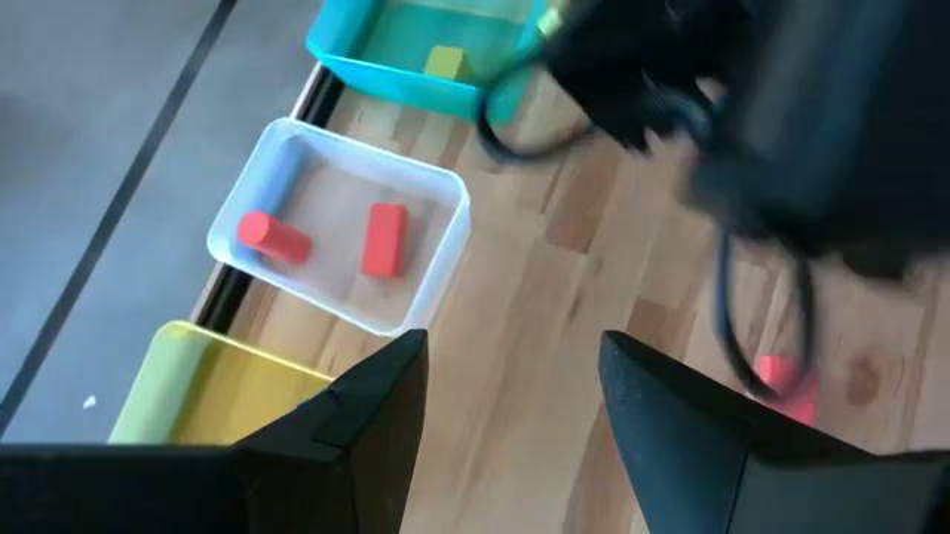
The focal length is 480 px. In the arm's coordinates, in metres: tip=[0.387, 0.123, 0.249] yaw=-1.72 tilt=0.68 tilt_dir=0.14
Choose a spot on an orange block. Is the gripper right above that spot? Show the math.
Orange block: at (388, 214)
Spot straight below the gripper: (574, 400)
Gap right in the picture: about -0.141 m
Gap up in the picture: about 0.151 m
Picture right, in the arm's axes = (cos(yaw), sin(yaw)) = (cos(-1.72), sin(-1.72)) = (-0.149, -0.989)
Picture up, in the arm's axes = (-sin(yaw), cos(yaw)) = (0.989, -0.149)
Move = gap right * picture right + gap up * picture up = -0.141 * (-0.149, -0.989) + 0.151 * (0.989, -0.149) = (0.170, 0.117) m
New position = tip + move = (0.387, 0.123) + (0.170, 0.117) = (0.557, 0.240) m
Length of the move = sqrt(0.170^2 + 0.117^2) = 0.206 m
Lined up (within 0.02 m)? 0.206 >= 0.02, so no
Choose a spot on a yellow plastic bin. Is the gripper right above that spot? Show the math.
Yellow plastic bin: at (215, 387)
Spot straight below the gripper: (574, 400)
Gap right in the picture: about -0.300 m
Gap up in the picture: about 0.014 m
Picture right, in the arm's axes = (cos(yaw), sin(yaw)) = (cos(-1.72), sin(-1.72)) = (-0.149, -0.989)
Picture up, in the arm's axes = (-sin(yaw), cos(yaw)) = (0.989, -0.149)
Move = gap right * picture right + gap up * picture up = -0.300 * (-0.149, -0.989) + 0.014 * (0.989, -0.149) = (0.059, 0.295) m
New position = tip + move = (0.387, 0.123) + (0.059, 0.295) = (0.446, 0.418) m
Length of the move = sqrt(0.059^2 + 0.295^2) = 0.301 m
Lined up (within 0.02 m)? 0.301 >= 0.02, so no
